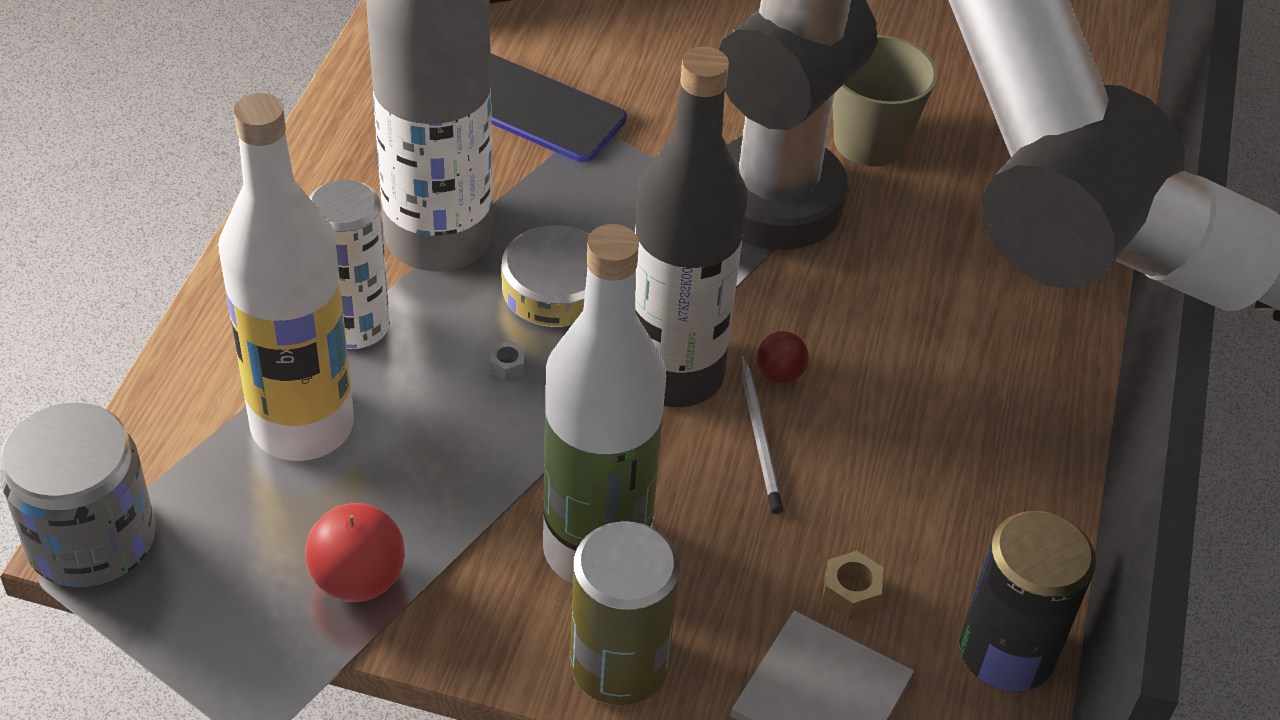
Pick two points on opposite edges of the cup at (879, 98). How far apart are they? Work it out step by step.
True size ≈ 11.1 cm
Opposite edges: (852, 161), (905, 41)
Apparent size = sqrt((905 - 852)^2 + (161 - 41)^2) = 131 px
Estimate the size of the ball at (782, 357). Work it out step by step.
True size ≈ 3.9 cm
Opposite edges: (756, 357), (808, 357)
Apparent size = 808 - 756 = 52 px
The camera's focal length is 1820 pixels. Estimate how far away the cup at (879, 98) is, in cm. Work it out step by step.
Depth = focal length * true size / apparent size = 1820 * 11.1 / 131 = 154.2 cm
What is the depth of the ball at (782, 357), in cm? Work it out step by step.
Depth = focal length * true size / apparent size = 1820 * 3.9 / 52 = 136.5 cm
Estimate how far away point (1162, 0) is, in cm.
174.0
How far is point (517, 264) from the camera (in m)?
1.413
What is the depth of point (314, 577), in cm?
121.6
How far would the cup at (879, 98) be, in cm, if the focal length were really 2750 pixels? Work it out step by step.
Depth = focal length * true size / apparent size = 2750 * 11.1 / 131 = 233.0 cm
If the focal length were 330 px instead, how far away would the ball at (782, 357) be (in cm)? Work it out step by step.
Depth = focal length * true size / apparent size = 330 * 3.9 / 52 = 24.8 cm
